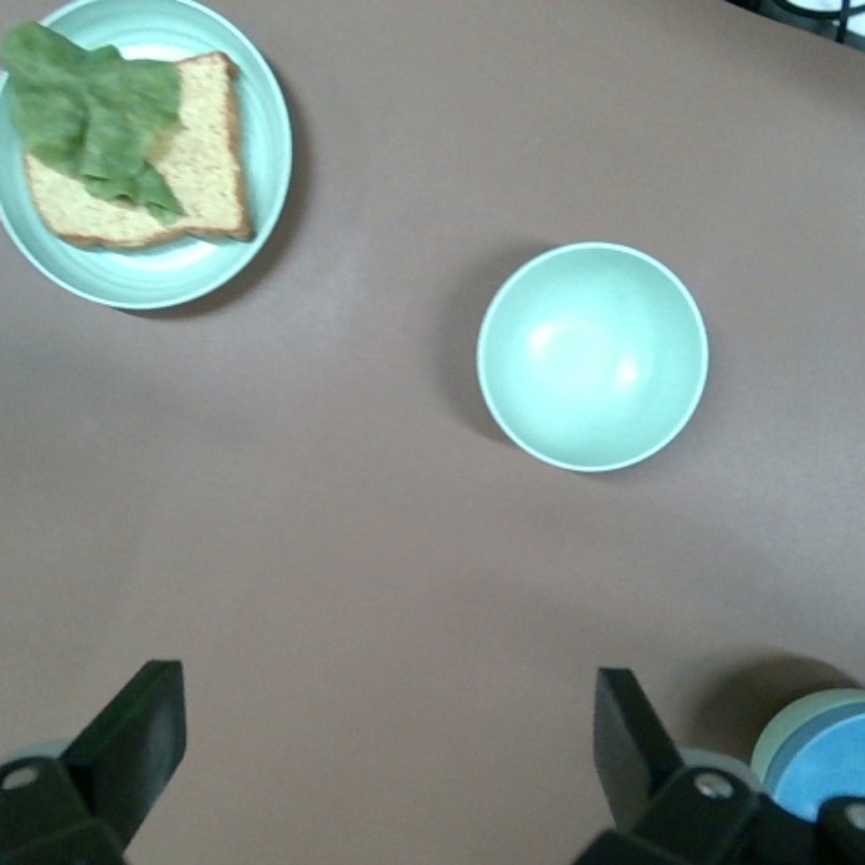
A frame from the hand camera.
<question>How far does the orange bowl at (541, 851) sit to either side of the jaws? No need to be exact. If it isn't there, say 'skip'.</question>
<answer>skip</answer>
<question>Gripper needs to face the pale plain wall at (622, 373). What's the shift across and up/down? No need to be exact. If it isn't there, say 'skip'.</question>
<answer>skip</answer>
<question>Find a green bowl. Give the pixel, then the depth in cm. If it isn't there, say 'skip'.</question>
<answer>(779, 732), 44 cm</answer>
